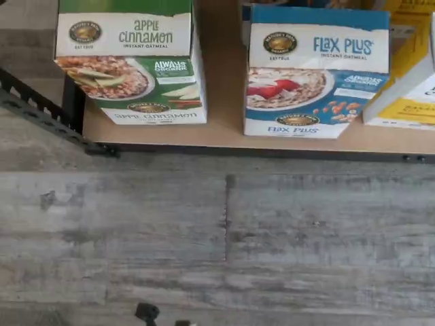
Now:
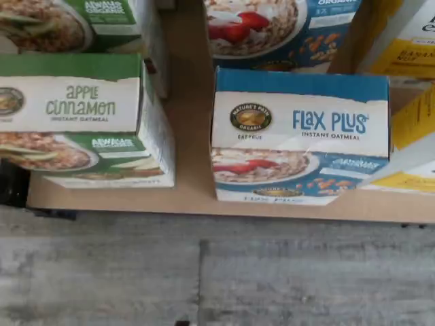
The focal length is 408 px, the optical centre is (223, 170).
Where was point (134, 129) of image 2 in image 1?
[188, 53]
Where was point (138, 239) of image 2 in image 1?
[173, 174]
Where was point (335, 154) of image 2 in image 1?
[347, 71]
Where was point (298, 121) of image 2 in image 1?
[318, 45]
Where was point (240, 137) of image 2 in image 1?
[271, 59]
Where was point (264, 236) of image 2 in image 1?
[282, 171]
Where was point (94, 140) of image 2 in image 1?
[156, 63]
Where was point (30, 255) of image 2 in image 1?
[81, 188]
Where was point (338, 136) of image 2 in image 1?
[350, 56]
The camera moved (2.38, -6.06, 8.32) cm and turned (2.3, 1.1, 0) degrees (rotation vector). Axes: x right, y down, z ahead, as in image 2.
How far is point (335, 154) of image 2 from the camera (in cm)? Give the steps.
Same point in image 1: (347, 71)
Lens distortion: small
With the camera's turn undone = (347, 71) rotated by (-2.3, -1.1, 0) degrees = (337, 89)
Shift in y = 89 − 154 = -65 px
Pixels from centre = 89 − 170 = -81 px
Depth = (focal length × move down − pixels from centre × move ahead) / shift = (408 × (-6.06) − (-81) × 8.32) / (-65) = (-2472.48 − (-673.92)) / (-65) = -1798.56 / (-65) = 27.7 cm
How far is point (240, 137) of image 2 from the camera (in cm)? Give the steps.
Same point in image 1: (271, 59)
Lens distortion: small
With the camera's turn undone = (271, 59) rotated by (-2.3, -1.1, 0) degrees = (263, 77)
Shift in y = 77 − 137 = -60 px
Pixels from centre = 77 − 170 = -93 px
Depth = (focal length × move down − pixels from centre × move ahead) / shift = (408 × (-6.06) − (-93) × 8.32) / (-60) = (-2472.48 − (-773.76)) / (-60) = -1698.72 / (-60) = 28.3 cm
